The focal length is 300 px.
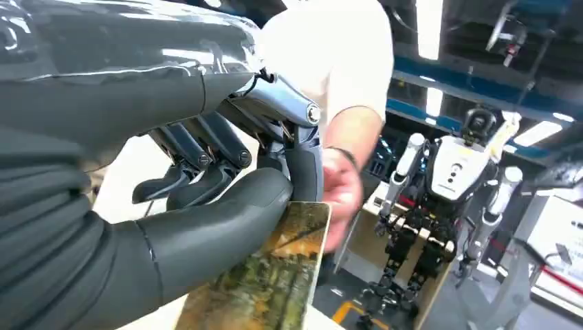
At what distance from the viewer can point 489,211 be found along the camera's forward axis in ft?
5.528

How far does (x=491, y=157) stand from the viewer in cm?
168.7

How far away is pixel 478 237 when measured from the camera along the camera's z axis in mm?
1718

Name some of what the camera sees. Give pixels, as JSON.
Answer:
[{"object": "card", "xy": [265, 278]}]

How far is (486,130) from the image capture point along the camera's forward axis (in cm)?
178.7

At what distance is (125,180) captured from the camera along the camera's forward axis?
51.9cm
